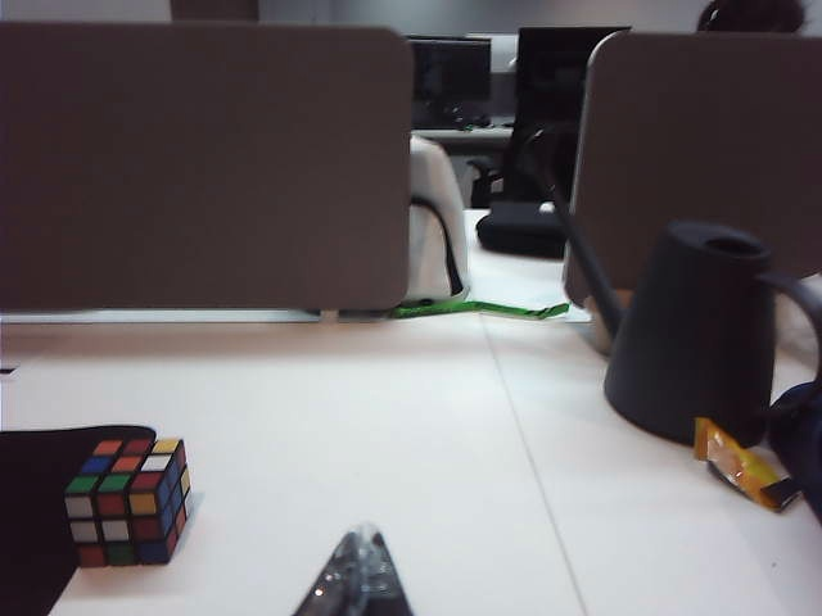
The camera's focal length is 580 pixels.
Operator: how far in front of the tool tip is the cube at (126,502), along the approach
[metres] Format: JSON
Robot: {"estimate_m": 0.180}
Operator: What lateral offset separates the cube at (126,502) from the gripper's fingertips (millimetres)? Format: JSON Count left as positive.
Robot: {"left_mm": 175}
